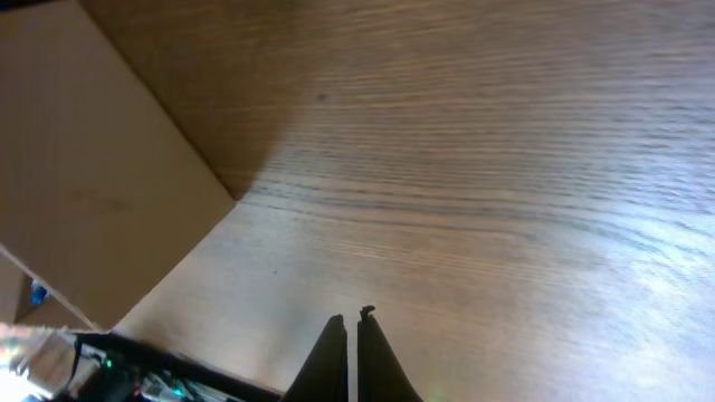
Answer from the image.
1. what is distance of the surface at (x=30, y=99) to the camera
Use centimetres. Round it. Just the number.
16
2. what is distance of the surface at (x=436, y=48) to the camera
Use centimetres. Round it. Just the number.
13
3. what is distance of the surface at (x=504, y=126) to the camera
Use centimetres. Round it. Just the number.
14
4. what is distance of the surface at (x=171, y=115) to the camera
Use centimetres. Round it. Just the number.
21
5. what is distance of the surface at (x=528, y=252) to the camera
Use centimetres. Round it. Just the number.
17
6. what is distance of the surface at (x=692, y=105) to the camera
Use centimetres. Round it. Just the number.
11
